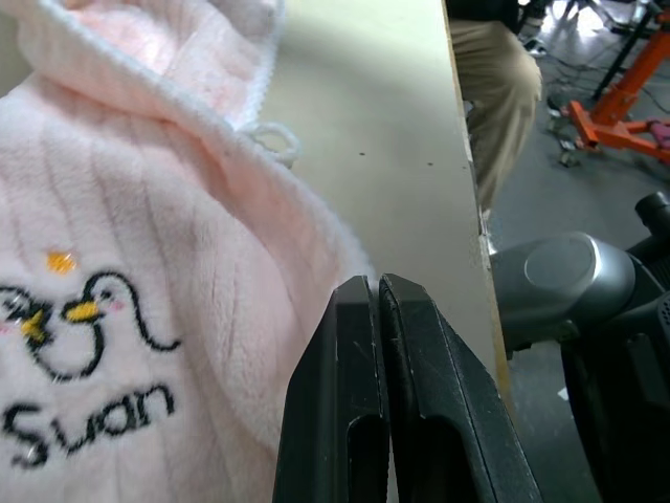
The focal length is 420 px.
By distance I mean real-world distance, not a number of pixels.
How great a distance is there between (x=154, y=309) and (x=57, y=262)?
0.035 m

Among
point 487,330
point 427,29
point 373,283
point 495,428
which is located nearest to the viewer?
point 495,428

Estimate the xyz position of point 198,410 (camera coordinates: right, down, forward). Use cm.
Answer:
(-3.7, 4.2, 11.0)

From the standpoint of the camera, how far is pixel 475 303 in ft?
0.530

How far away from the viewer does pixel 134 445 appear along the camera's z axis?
106 millimetres

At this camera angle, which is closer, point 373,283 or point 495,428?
point 495,428

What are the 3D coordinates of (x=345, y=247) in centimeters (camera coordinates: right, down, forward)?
(0.3, -0.2, 11.9)

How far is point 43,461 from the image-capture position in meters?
0.101

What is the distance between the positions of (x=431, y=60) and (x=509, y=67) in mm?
704

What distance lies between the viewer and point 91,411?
0.109 metres

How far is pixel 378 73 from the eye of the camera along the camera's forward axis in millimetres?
289

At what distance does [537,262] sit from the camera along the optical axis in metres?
0.373

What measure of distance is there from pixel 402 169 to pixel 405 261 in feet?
0.223

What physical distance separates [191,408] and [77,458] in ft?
0.095

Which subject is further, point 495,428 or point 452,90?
point 452,90

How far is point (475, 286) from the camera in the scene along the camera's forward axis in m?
0.167

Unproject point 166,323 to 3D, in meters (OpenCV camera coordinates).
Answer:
(-0.049, 0.020, 0.120)

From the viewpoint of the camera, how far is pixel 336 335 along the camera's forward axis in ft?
0.233

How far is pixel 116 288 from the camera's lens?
12.4cm

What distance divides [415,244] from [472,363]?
0.369ft

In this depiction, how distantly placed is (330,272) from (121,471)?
0.073m

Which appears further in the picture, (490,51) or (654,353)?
(490,51)

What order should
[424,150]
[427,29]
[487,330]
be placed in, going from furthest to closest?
1. [427,29]
2. [424,150]
3. [487,330]
